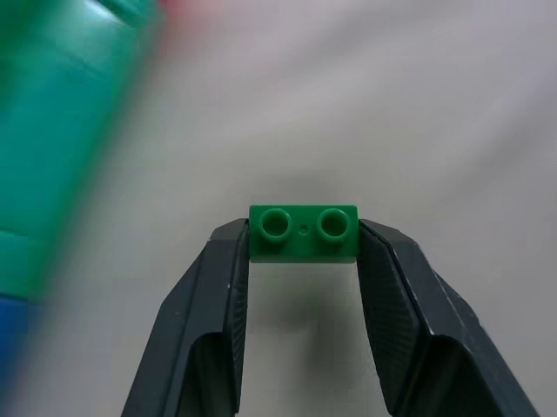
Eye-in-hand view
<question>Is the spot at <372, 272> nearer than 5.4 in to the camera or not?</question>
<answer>Yes.</answer>
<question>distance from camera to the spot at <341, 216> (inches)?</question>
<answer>3.7 in.</answer>
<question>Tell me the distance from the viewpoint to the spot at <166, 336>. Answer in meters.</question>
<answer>0.061 m.</answer>
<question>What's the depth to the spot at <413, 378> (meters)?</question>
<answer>0.063 m.</answer>
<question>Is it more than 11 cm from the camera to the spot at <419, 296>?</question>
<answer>No.</answer>
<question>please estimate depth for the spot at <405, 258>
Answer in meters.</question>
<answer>0.072 m.</answer>
